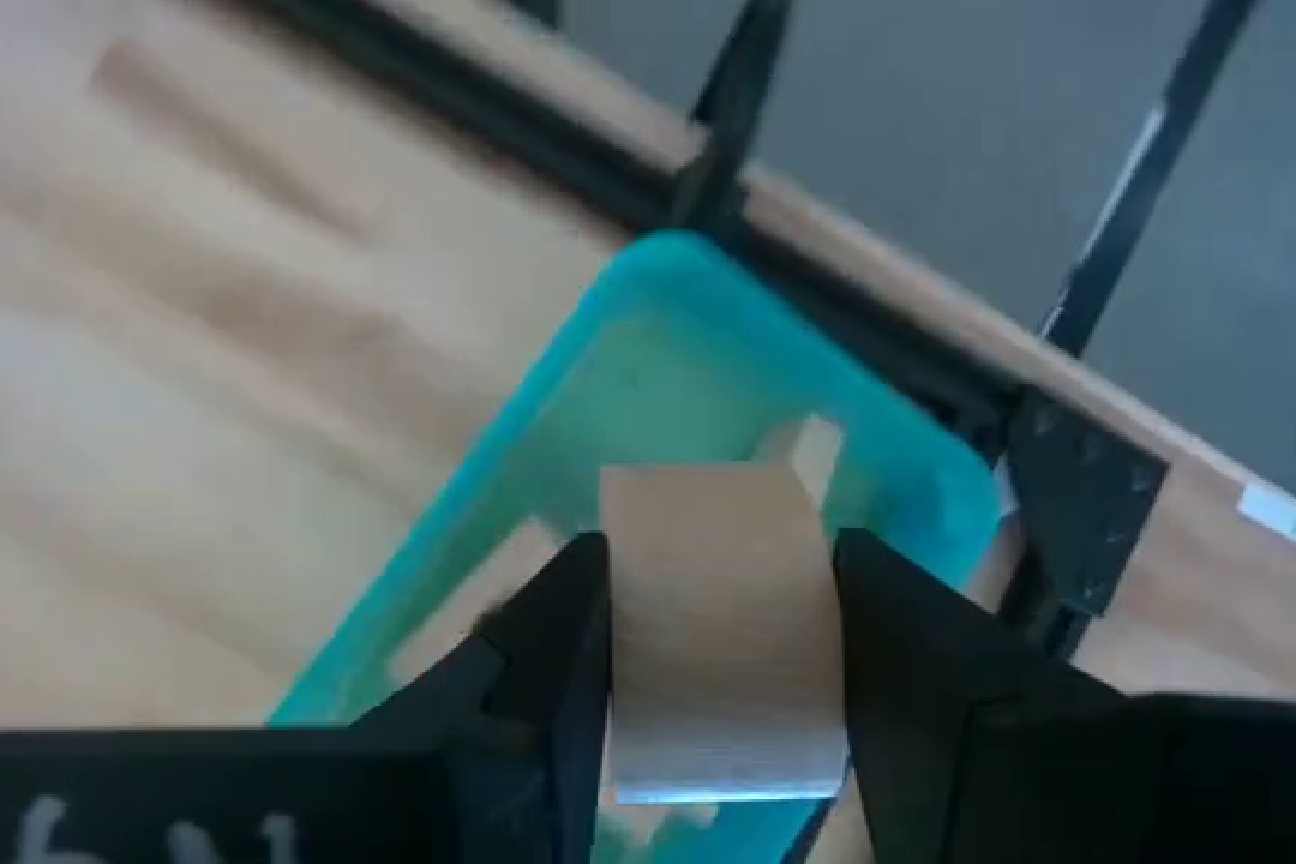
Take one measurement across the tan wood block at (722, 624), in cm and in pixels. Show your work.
Actual span: about 4.6 cm
Edge pixels: (720, 463), (726, 799)
Span in pixels = sqrt((726 - 720)^2 + (799 - 463)^2) = 336 px
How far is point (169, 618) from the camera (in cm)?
24.3
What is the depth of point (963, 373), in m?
0.268
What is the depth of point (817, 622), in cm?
9.2
